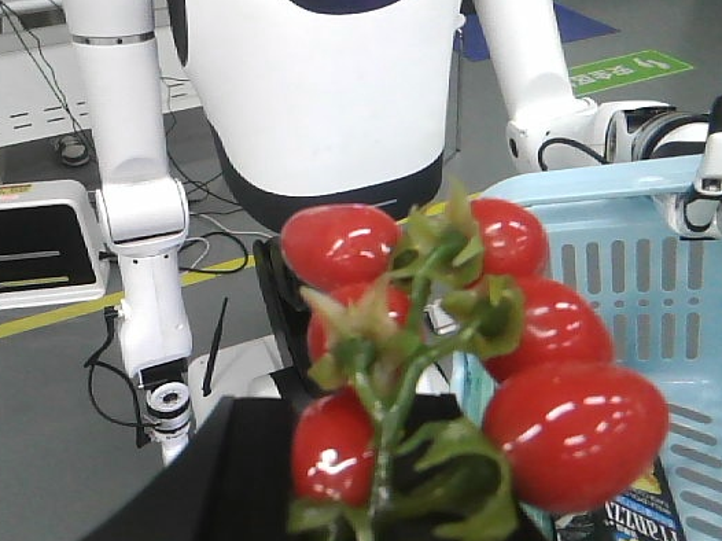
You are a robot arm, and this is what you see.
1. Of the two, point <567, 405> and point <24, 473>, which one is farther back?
Farther: point <24, 473>
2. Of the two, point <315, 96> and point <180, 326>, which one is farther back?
Farther: point <180, 326>
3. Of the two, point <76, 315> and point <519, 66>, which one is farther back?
Farther: point <76, 315>
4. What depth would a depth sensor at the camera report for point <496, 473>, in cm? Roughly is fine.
Maybe 9 centimetres.
